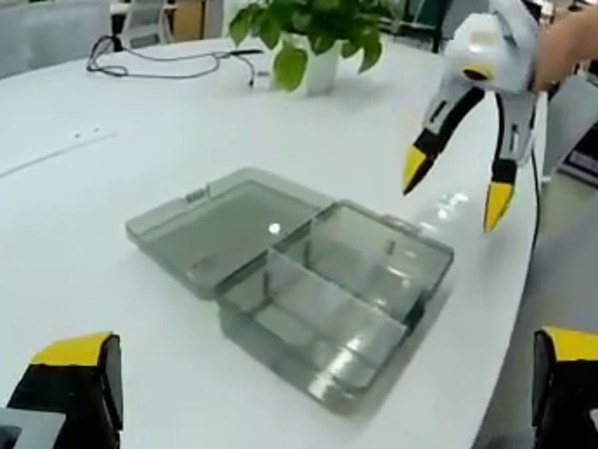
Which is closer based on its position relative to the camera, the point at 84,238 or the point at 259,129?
the point at 84,238

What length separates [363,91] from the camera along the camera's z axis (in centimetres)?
81.9

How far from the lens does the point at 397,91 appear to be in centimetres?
85.8

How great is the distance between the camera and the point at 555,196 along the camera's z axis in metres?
2.10

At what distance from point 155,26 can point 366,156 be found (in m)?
2.73

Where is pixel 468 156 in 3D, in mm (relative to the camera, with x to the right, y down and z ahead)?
(289, -110, 568)

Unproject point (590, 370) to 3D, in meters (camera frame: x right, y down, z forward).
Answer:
(0.076, 0.043, 0.070)

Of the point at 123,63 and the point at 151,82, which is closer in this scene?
the point at 151,82

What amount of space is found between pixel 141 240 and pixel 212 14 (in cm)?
477.9

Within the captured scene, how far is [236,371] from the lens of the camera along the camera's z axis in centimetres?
23.1

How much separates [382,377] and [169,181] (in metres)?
0.31

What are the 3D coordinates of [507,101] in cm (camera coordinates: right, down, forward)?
(18.2, -10.4, 26.9)

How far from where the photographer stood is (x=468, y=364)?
24.5cm

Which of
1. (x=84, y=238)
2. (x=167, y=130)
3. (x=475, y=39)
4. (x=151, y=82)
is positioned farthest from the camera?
(x=151, y=82)

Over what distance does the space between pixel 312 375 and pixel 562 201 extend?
8.406ft

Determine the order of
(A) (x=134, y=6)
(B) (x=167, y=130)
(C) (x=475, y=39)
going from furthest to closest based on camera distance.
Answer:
(A) (x=134, y=6) > (B) (x=167, y=130) > (C) (x=475, y=39)

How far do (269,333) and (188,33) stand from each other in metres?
4.88

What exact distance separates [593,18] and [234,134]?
0.50 metres

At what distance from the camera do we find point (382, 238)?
12.57 inches

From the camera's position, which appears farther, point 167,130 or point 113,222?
point 167,130

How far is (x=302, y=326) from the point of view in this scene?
268mm

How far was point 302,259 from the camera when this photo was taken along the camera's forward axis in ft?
1.01

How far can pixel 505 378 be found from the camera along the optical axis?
0.25 m
